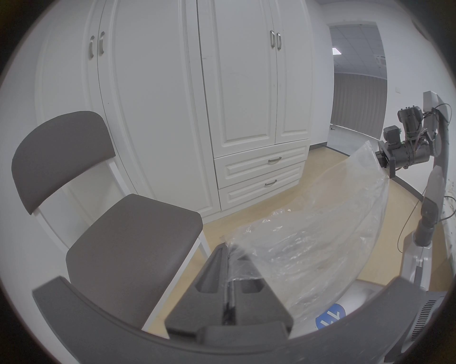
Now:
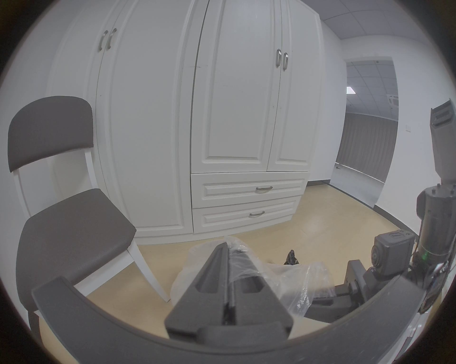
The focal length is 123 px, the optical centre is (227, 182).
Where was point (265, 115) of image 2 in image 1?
[268, 95]
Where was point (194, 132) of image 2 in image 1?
[211, 121]
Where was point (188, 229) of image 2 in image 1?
[216, 208]
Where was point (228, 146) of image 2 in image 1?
[241, 128]
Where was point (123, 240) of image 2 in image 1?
[197, 225]
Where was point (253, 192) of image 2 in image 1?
[266, 165]
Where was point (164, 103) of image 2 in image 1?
[179, 98]
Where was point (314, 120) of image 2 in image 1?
[309, 92]
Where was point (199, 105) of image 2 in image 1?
[211, 95]
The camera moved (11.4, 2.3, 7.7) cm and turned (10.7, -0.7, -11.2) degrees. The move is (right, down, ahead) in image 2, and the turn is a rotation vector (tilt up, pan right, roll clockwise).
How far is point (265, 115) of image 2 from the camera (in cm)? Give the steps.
In image 1: (268, 95)
Lens distortion: too large to triangulate
Estimated depth ≈ 52.6 cm
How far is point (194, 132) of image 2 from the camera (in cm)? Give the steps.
In image 1: (211, 121)
Lens distortion: too large to triangulate
Estimated depth ≈ 46.1 cm
